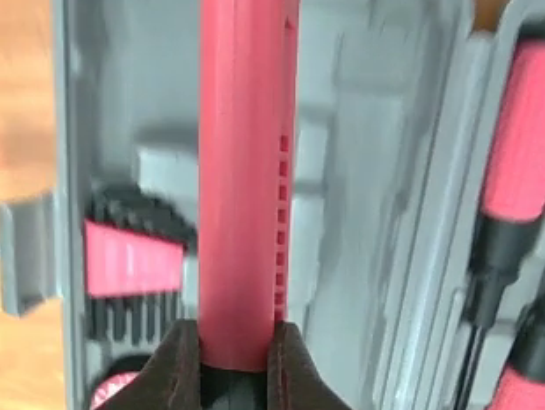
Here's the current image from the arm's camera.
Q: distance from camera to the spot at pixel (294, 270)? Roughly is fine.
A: approx. 24 centimetres
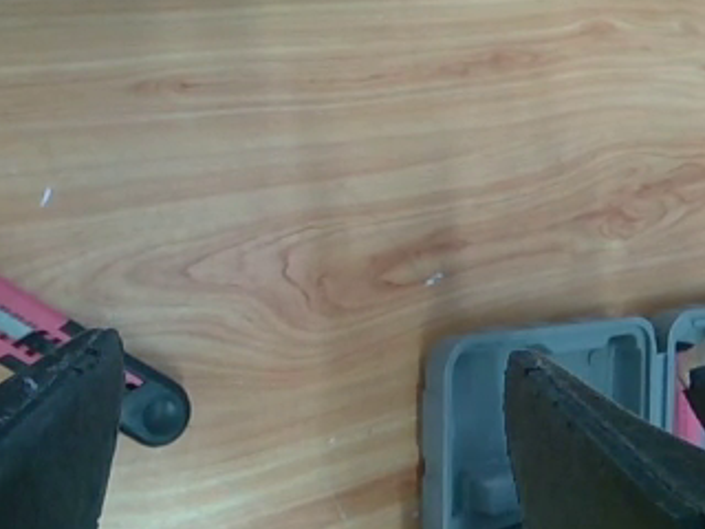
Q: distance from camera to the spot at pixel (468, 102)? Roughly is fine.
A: approx. 38 centimetres
